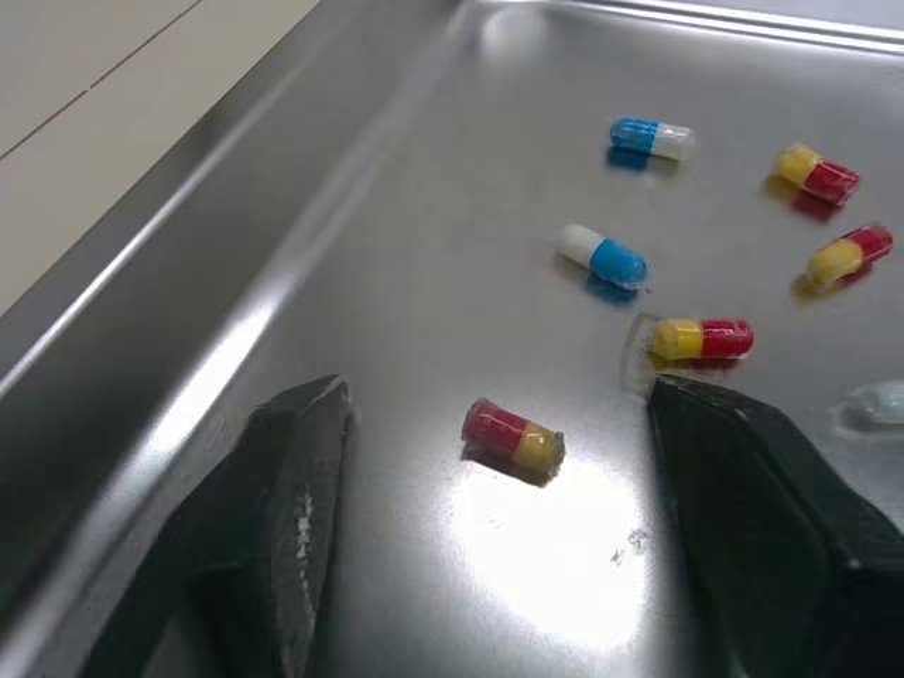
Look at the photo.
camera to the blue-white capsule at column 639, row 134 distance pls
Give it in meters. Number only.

0.142

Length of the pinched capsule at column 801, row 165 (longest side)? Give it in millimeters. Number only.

19

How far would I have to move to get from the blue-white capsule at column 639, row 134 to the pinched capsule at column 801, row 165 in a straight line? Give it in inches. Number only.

1.5

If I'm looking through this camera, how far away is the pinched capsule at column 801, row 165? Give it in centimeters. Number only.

13.2

